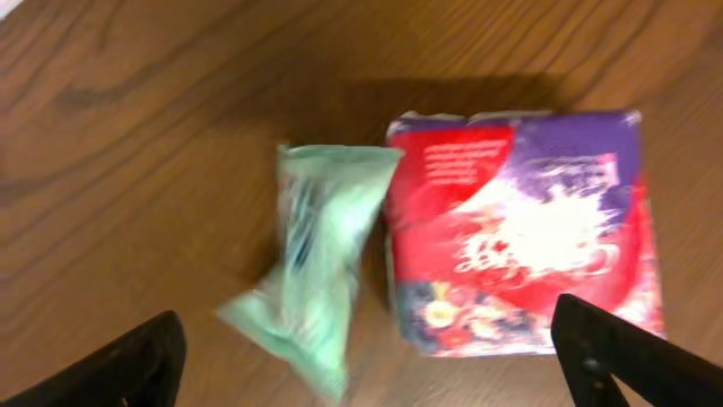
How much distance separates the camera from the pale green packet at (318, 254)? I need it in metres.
0.180
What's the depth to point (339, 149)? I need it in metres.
0.191
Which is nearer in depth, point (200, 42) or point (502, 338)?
point (502, 338)
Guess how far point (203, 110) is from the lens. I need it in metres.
0.245
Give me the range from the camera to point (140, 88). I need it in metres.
0.245
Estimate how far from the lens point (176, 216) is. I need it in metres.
0.240
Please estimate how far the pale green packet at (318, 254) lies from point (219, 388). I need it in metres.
0.127
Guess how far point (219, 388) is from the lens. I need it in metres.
0.232
